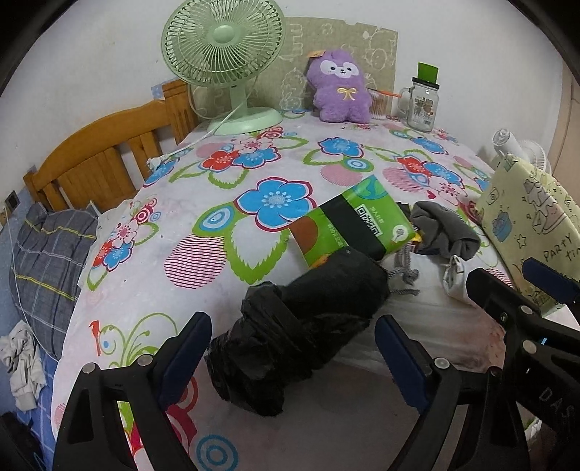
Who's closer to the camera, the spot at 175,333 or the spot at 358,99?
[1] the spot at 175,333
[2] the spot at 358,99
1
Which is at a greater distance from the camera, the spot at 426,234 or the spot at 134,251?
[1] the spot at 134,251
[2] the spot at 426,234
1
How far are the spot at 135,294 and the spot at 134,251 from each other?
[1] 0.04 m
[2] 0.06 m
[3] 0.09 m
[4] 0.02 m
2
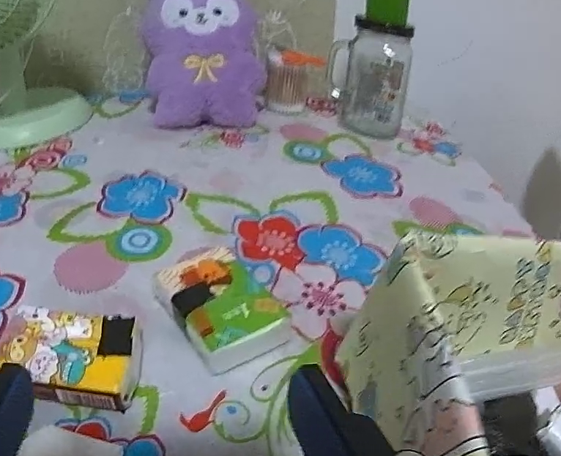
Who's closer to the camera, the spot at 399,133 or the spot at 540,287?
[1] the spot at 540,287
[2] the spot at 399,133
1
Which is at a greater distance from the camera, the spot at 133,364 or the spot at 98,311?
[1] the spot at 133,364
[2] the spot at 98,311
2
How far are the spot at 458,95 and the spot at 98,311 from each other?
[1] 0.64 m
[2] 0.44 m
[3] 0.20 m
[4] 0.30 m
1
